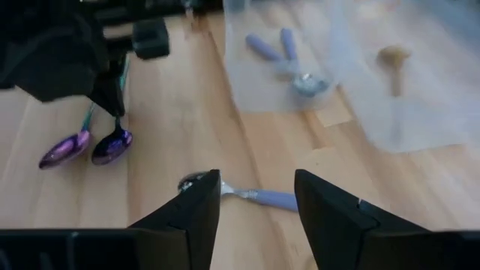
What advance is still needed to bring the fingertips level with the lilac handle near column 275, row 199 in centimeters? Close to 10.9 cm.
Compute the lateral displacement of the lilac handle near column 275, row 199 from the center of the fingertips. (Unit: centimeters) It's 2.7 cm to the right.
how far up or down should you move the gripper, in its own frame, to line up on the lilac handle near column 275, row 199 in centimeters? It's 8.8 cm down.
